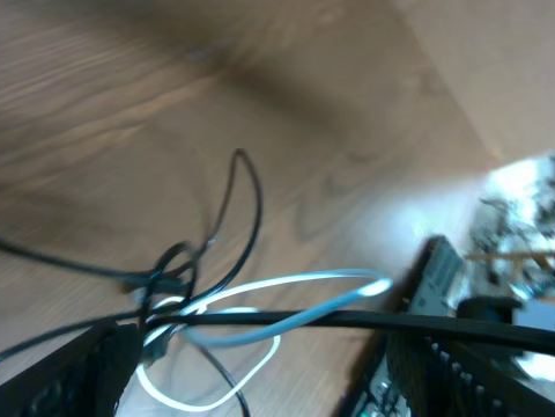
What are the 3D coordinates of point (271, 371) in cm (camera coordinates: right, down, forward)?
(-0.7, 17.4, 40.0)

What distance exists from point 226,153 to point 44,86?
194 millimetres

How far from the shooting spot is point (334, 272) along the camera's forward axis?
1.607 feet

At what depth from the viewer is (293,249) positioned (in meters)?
0.463

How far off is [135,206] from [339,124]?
0.342 metres

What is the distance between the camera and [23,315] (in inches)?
11.40

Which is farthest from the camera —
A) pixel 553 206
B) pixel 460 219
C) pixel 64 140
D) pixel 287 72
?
pixel 553 206

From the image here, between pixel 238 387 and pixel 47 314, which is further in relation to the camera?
pixel 238 387

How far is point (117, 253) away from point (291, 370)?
22.6 centimetres

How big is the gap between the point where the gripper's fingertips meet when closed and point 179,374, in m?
0.291

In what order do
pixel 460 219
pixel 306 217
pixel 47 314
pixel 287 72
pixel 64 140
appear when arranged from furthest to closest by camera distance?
1. pixel 460 219
2. pixel 287 72
3. pixel 306 217
4. pixel 64 140
5. pixel 47 314

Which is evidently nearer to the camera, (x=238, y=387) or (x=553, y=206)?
(x=238, y=387)

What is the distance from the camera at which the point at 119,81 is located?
1.286 ft

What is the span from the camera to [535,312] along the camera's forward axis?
36.2 centimetres

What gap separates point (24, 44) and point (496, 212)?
3228 millimetres

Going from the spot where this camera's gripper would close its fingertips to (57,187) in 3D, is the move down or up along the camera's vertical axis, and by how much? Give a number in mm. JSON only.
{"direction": "up", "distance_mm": 53}

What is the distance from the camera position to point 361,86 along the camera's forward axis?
64.3 cm

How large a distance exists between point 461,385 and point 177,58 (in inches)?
17.85

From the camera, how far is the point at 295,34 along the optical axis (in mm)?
580

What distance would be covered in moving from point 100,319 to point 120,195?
0.116 metres

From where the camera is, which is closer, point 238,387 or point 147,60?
point 238,387

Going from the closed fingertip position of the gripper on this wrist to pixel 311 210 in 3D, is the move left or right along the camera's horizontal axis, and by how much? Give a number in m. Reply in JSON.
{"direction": "right", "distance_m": 0.048}

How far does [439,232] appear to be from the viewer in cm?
65.6

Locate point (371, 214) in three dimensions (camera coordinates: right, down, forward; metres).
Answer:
(0.140, 0.010, 0.564)

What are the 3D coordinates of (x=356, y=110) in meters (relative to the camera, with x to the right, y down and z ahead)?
(0.128, -0.159, 0.615)

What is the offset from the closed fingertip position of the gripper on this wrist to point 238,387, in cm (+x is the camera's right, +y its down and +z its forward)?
(-3.5, 14.5, 27.9)

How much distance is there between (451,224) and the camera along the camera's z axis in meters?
0.683
